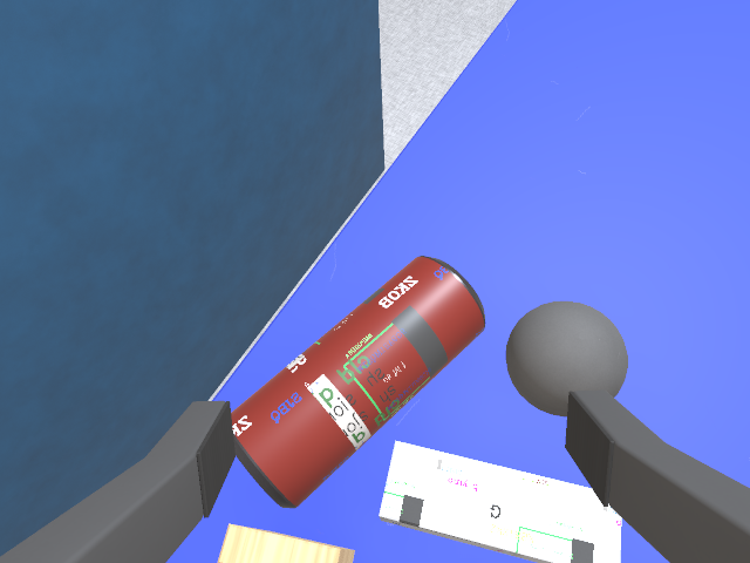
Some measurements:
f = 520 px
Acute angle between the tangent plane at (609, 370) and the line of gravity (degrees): 50 degrees
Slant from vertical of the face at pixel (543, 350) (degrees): 53 degrees
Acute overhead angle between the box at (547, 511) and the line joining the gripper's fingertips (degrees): 15 degrees
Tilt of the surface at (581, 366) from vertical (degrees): 64 degrees
